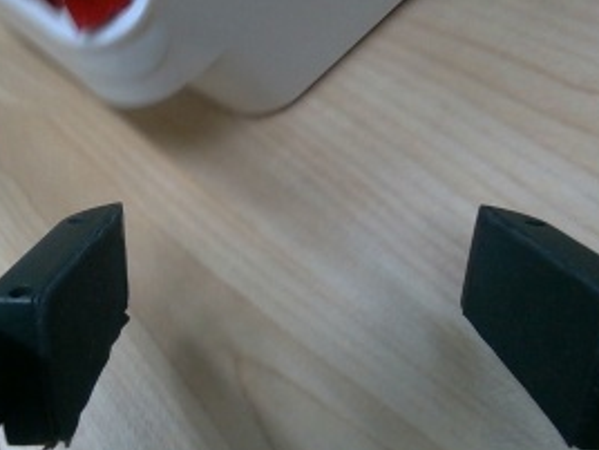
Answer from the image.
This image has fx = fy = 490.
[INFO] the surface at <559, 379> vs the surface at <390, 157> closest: surface at <559, 379>
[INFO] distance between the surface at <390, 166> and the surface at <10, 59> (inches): 6
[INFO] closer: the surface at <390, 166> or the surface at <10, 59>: surface at <390, 166>
